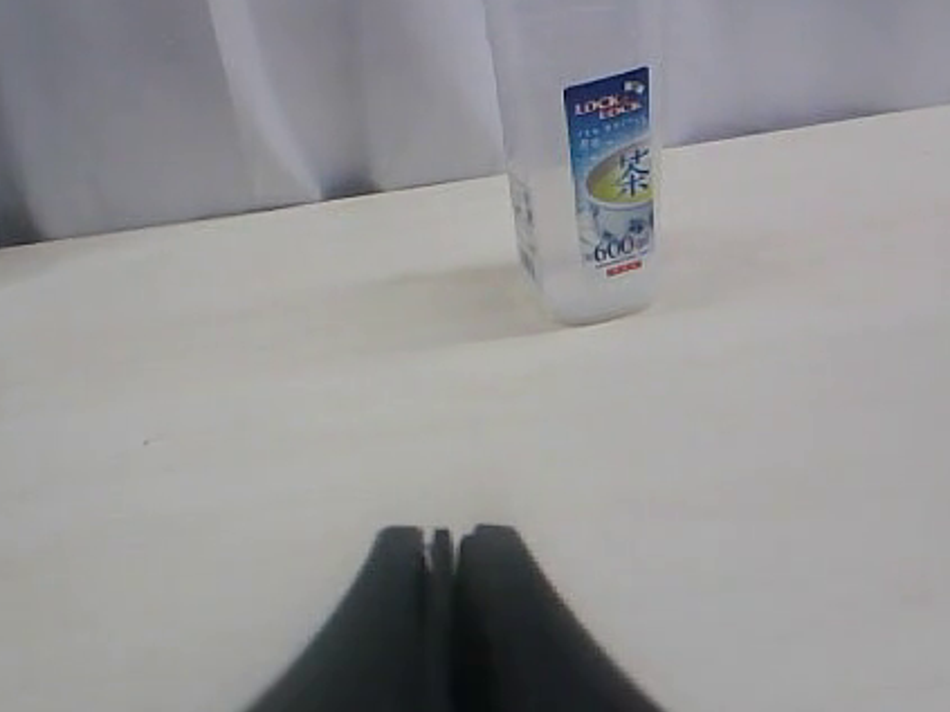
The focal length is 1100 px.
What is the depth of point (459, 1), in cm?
61.9
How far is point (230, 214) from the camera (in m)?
0.677
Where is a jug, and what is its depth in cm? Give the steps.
Location: (585, 124)
Edges: (501, 117), (661, 117)
Size in pixels = 661 - 501 = 160 px
Actual size ≈ 6.9 cm
Distance from the camera = focal length * actual size / size in pixels = 1100 * 6.9 / 160 = 47.4 cm
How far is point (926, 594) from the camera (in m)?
0.357
